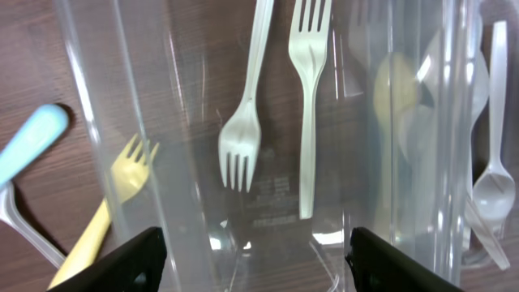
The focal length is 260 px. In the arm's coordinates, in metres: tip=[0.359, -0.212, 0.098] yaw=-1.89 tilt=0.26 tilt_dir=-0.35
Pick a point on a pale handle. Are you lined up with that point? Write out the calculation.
Pale handle: at (499, 55)
Where the gripper would land: (257, 162)
Error right in the picture ≈ 0.171 m
Error up in the picture ≈ 0.080 m
Picture right, in the arm's axes = (cos(yaw), sin(yaw)) = (cos(-1.89), sin(-1.89)) = (-0.314, -0.949)
Picture up, in the arm's axes = (-sin(yaw), cos(yaw)) = (0.949, -0.314)
Move = error right * picture right + error up * picture up = 0.171 * (-0.314, -0.949) + 0.080 * (0.949, -0.314) = (0.022, -0.187) m
Goal = tip + move = (0.359, -0.212) + (0.022, -0.187) = (0.381, -0.399) m
Length of the move = sqrt(0.022^2 + (-0.187)^2) = 0.188 m
Lined up (within 0.02 m)? 0.188 >= 0.02, so no
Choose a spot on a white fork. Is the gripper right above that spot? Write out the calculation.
White fork: at (309, 37)
Where the gripper would land: (257, 162)
Error right in the picture ≈ 0.036 m
Error up in the picture ≈ 0.090 m
Picture right, in the arm's axes = (cos(yaw), sin(yaw)) = (cos(-1.89), sin(-1.89)) = (-0.314, -0.949)
Picture up, in the arm's axes = (-sin(yaw), cos(yaw)) = (0.949, -0.314)
Move = error right * picture right + error up * picture up = 0.036 * (-0.314, -0.949) + 0.090 * (0.949, -0.314) = (0.074, -0.062) m
Goal = tip + move = (0.359, -0.212) + (0.074, -0.062) = (0.433, -0.274) m
Length of the move = sqrt(0.074^2 + (-0.062)^2) = 0.097 m
Lined up (within 0.02 m)? 0.097 >= 0.02, so no
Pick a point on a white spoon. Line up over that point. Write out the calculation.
White spoon: at (495, 186)
Where the gripper would land: (257, 162)
Error right in the picture ≈ 0.184 m
Error up in the picture ≈ -0.017 m
Picture right, in the arm's axes = (cos(yaw), sin(yaw)) = (cos(-1.89), sin(-1.89)) = (-0.314, -0.949)
Picture up, in the arm's axes = (-sin(yaw), cos(yaw)) = (0.949, -0.314)
Move = error right * picture right + error up * picture up = 0.184 * (-0.314, -0.949) + (-0.017) * (0.949, -0.314) = (-0.074, -0.169) m
Goal = tip + move = (0.359, -0.212) + (-0.074, -0.169) = (0.285, -0.381) m
Length of the move = sqrt((-0.074)^2 + (-0.169)^2) = 0.184 m
Lined up before the move (within 0.02 m)? 0.184 >= 0.02, so no
